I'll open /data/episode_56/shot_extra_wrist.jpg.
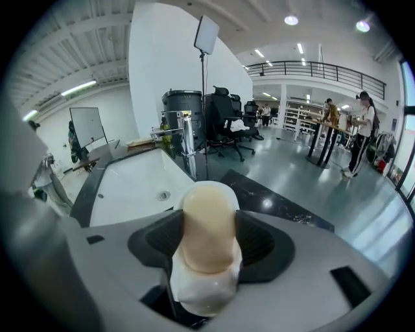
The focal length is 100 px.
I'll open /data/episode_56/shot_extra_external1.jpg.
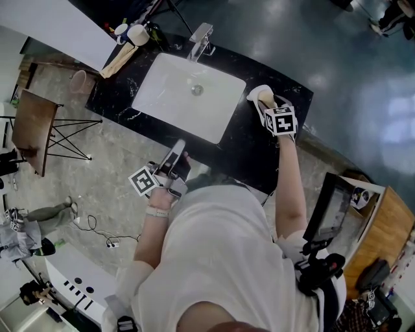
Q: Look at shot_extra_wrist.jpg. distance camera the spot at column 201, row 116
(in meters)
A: about 1.480 meters
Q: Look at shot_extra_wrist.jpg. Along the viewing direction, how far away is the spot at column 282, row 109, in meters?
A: about 3.861 meters
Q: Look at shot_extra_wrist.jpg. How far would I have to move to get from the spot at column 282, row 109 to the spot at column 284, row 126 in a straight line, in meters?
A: about 0.873 meters
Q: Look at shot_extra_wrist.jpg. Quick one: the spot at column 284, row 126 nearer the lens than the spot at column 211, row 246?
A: no
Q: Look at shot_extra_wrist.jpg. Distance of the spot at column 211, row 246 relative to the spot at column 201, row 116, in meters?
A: about 1.634 meters
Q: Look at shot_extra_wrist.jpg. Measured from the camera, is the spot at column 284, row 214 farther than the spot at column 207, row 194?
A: yes
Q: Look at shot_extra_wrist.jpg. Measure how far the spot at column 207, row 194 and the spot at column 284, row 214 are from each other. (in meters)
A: about 0.173 meters
